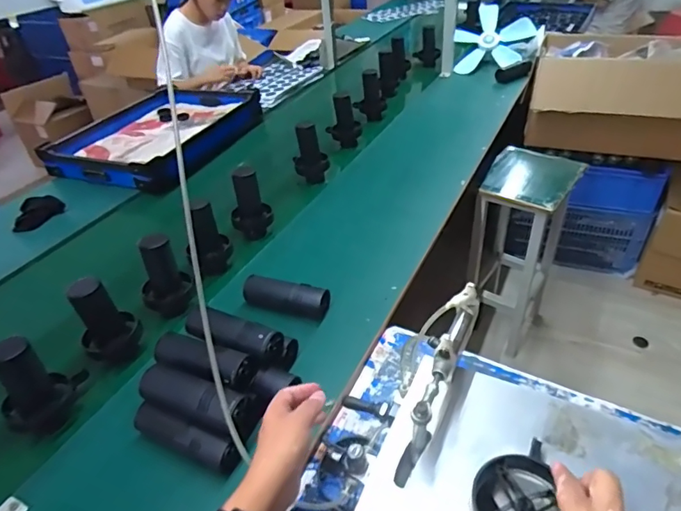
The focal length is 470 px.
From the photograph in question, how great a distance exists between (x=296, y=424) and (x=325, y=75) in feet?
6.60

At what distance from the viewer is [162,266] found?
905 millimetres

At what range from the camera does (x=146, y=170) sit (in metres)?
1.33

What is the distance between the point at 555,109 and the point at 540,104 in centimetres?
5.6

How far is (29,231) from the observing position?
3.979ft

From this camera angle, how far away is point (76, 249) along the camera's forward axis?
1.20 meters

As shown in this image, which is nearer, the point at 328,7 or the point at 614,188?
the point at 614,188

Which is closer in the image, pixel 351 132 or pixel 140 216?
pixel 140 216

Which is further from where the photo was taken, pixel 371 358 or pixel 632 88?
pixel 632 88

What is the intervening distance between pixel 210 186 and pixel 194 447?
0.89 m

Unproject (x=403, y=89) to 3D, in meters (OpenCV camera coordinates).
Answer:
(0.279, -0.732, 2.067)

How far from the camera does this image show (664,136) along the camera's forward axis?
1.62 metres

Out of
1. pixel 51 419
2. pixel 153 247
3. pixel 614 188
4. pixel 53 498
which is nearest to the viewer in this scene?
pixel 53 498

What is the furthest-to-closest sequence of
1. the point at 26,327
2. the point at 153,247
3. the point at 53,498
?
the point at 26,327, the point at 153,247, the point at 53,498

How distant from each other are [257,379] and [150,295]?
1.146 ft

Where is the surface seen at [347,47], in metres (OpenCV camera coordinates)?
(0.033, -1.035, 2.328)

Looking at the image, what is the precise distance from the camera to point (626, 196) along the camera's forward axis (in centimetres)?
179.1

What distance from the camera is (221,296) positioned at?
0.98 meters

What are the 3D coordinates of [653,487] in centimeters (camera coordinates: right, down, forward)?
(31.1, 23.1, 46.5)

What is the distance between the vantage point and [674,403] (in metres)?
1.58

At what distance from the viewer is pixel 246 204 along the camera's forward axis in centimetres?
112.3

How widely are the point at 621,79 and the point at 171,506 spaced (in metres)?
1.79

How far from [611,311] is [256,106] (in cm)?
154.6
